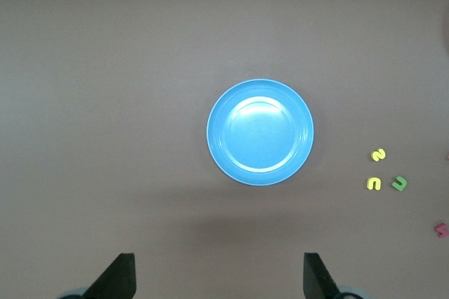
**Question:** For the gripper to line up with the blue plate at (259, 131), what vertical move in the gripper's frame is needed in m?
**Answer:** Up by 0.066 m

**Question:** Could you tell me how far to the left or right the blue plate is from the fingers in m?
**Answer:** Right by 0.051 m

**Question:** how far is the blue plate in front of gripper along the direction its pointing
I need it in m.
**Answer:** 0.386 m

